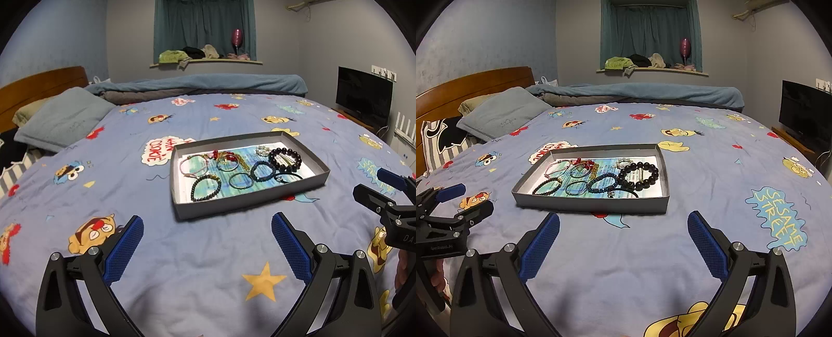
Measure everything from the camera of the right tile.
Input: The spot at (603, 252) vs the cluttered sill at (650, 68), which is nearer the lens?
Output: the spot at (603, 252)
Input: What's the distance between the cluttered sill at (650, 68) and the bed at (650, 254)?
Output: ~2340 mm
Input: I want to know how far the spot at (603, 252) is from the spot at (707, 104).
Output: ~1181 mm
Input: Distance from the spot at (694, 271) to the spot at (652, 115)?
Output: ~746 mm
Input: Let me check the distance from the spot at (566, 163) to the spot at (626, 74).
Output: ~2111 mm
Input: Determine whether the spot at (626, 74) is located at a distance greater than 2900 mm from the camera. Yes or no?
Output: no
Input: Out of the spot at (694, 271) and the bed at (650, 254), which one is the farther away?
Output: the bed at (650, 254)
